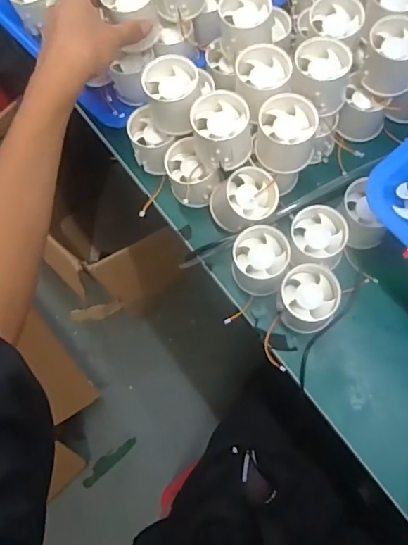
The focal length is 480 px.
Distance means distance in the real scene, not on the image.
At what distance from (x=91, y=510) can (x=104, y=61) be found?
3.307 ft

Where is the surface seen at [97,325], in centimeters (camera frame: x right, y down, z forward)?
(-25.4, 12.5, 119.3)

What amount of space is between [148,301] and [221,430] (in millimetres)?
597

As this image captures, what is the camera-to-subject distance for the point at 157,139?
19.07 inches

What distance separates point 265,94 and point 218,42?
10.9 centimetres

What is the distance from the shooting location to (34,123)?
37.1cm

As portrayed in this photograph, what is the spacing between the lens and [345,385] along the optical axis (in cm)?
43.9

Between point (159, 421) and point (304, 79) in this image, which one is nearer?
point (304, 79)

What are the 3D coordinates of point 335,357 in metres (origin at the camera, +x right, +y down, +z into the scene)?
(0.123, 0.078, 0.445)

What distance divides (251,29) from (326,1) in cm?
7.9

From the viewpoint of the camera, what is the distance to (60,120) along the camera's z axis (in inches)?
15.31

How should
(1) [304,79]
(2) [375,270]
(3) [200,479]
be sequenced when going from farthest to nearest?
(3) [200,479] → (2) [375,270] → (1) [304,79]

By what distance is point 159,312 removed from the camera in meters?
1.175

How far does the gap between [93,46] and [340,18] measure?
238 millimetres

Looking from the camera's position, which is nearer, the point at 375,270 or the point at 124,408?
the point at 375,270

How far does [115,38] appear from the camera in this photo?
1.368 feet

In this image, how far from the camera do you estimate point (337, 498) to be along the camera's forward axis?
55.7 cm

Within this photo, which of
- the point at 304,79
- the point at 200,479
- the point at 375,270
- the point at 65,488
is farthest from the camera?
the point at 65,488

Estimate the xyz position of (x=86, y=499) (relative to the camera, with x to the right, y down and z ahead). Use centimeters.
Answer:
(-25.7, 49.9, 111.9)

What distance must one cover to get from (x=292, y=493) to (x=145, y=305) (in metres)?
0.690

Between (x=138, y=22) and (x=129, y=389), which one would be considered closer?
(x=138, y=22)

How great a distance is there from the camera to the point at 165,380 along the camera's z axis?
3.830ft

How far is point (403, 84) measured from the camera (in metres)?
0.453
